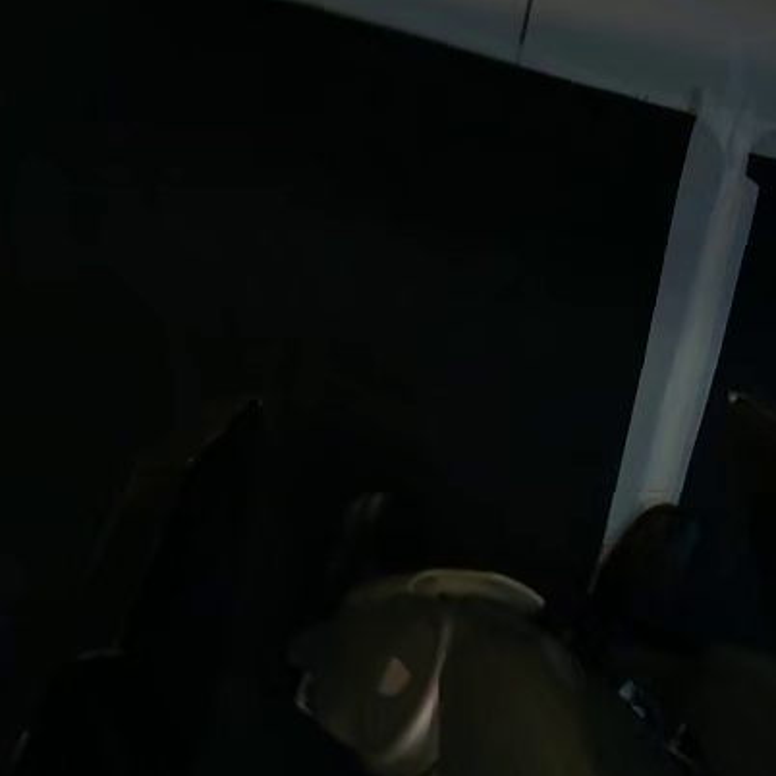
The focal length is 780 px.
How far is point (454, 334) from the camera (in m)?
0.65
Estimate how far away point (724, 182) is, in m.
0.69
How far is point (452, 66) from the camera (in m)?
0.64
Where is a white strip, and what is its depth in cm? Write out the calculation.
Location: (690, 340)
Endpoints: (645, 508), (742, 85)
Span in the image = √((742 − 645)² + (508 − 85)²) = 434 px
True span ≈ 38.2 cm
Depth = focal length × true span ÷ span in the image = 780 × 38.2 ÷ 434 = 68.7 cm
